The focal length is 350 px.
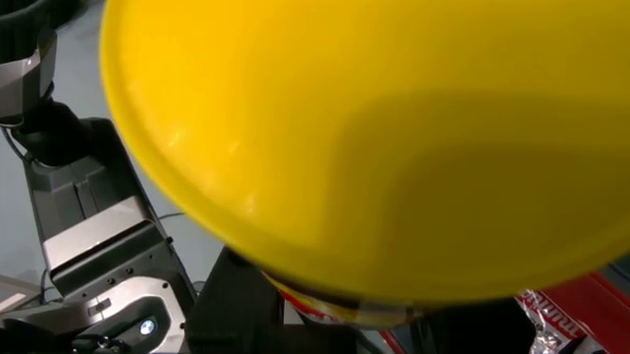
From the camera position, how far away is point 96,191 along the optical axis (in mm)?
504

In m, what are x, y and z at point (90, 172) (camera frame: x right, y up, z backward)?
(-0.339, 0.006, -0.520)

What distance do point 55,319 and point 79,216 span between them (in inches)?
5.42

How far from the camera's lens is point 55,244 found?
0.464 metres

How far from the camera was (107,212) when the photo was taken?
19.10 inches

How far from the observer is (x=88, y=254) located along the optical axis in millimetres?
460

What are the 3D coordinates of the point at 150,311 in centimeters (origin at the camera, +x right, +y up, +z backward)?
(-20.4, -16.7, -43.0)

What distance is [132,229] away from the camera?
18.80 inches

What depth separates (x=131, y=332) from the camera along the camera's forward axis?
0.424m

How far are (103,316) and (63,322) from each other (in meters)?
0.042

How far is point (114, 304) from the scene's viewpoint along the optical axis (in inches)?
17.19

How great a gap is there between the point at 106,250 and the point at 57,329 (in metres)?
0.102

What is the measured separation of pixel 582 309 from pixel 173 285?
1.376ft

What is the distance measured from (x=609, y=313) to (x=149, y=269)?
1.570ft

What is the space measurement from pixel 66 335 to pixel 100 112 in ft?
5.341

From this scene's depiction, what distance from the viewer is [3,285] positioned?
1.310m

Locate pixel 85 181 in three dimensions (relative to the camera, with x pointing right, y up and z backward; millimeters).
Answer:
(-342, -6, -513)

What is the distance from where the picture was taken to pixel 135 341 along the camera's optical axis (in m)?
0.419
